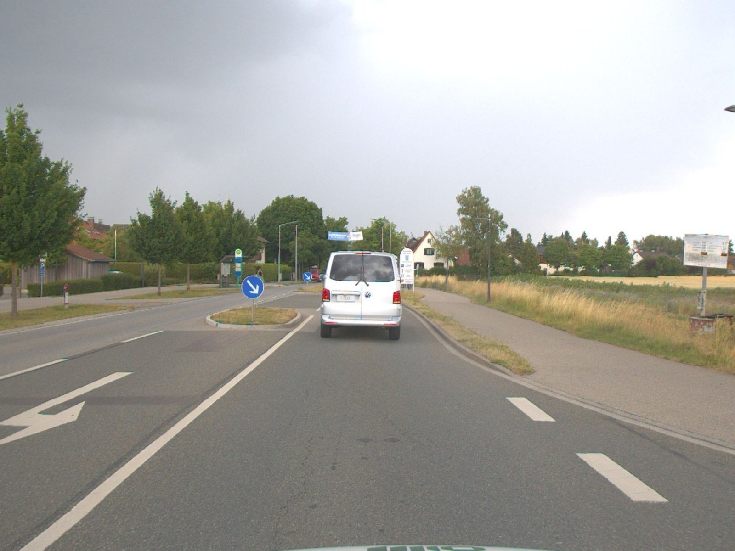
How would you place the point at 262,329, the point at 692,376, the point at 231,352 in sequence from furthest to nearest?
the point at 262,329 → the point at 231,352 → the point at 692,376

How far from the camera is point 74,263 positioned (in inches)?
2180

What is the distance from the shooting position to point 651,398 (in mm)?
9453

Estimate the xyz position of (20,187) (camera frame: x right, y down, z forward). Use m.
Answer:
(-12.58, -3.05, 27.21)

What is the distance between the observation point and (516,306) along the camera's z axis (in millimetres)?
31186

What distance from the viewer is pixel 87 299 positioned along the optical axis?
1674 inches

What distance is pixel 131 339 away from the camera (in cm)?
1629

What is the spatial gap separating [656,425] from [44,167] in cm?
2592

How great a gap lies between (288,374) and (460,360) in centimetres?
364

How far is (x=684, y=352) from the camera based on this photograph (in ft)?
47.2

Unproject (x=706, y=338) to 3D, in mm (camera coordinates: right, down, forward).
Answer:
(7414, 1305, 16035)

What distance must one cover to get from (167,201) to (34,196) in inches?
770

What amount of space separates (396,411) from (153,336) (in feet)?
33.6

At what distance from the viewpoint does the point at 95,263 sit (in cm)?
5608

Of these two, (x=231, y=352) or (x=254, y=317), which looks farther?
(x=254, y=317)

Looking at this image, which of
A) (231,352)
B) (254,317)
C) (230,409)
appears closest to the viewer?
(230,409)

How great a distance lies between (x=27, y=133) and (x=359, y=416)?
82.1ft

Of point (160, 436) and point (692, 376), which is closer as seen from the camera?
point (160, 436)

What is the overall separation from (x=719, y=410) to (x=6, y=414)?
8.04 m

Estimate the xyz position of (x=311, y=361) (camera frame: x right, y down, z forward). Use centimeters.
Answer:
(-96, 139, 1270)

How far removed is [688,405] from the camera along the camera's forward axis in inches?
354

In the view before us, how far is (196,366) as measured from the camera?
11693 mm
